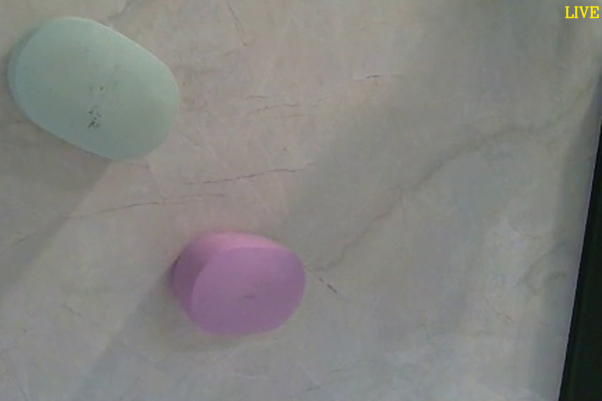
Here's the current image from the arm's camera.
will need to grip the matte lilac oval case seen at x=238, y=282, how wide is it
about 6.1 cm
